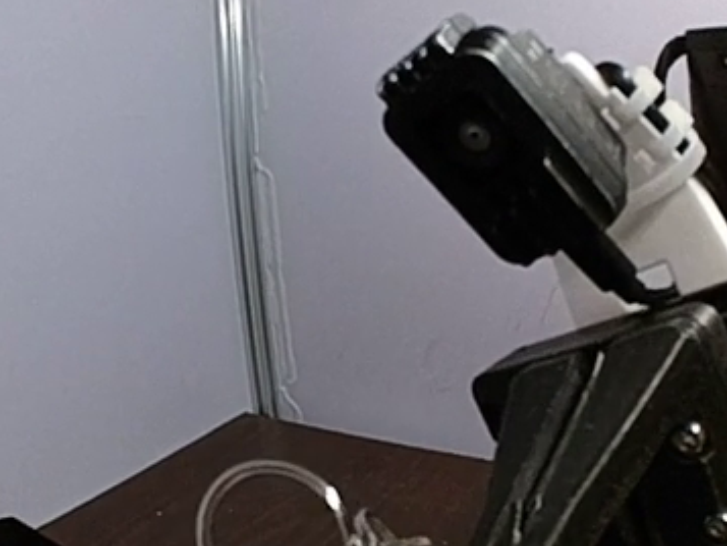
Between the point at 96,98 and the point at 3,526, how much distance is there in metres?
0.482

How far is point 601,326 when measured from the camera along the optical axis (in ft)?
0.525

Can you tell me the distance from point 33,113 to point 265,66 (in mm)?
342

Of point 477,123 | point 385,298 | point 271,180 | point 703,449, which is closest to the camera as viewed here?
point 703,449

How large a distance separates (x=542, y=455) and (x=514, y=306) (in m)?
0.684

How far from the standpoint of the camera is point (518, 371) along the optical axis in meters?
0.162

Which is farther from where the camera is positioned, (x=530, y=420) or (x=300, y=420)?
(x=300, y=420)

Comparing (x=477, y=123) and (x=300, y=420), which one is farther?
(x=300, y=420)

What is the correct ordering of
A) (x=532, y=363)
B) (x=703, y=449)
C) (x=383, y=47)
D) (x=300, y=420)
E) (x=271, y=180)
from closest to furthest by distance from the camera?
(x=703, y=449) < (x=532, y=363) < (x=383, y=47) < (x=271, y=180) < (x=300, y=420)

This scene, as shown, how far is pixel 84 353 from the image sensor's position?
0.751 m

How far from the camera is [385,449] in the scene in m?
0.837

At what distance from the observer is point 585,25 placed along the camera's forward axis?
2.190 feet

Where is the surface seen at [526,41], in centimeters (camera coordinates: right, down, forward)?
(3.3, -4.7, 13.1)

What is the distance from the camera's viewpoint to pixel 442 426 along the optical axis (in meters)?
0.881

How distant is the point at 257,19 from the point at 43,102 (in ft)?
1.111

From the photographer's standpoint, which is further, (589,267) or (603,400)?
(589,267)

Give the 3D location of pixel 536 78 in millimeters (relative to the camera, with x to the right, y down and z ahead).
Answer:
(34, -38, 128)

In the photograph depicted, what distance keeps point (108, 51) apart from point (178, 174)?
188 mm

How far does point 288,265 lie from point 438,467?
0.359 m

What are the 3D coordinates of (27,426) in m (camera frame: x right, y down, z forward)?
(-0.370, 0.167, 0.680)

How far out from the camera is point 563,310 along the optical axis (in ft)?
2.501

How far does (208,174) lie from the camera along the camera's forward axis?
0.918 meters

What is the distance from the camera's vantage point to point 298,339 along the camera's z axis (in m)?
0.982
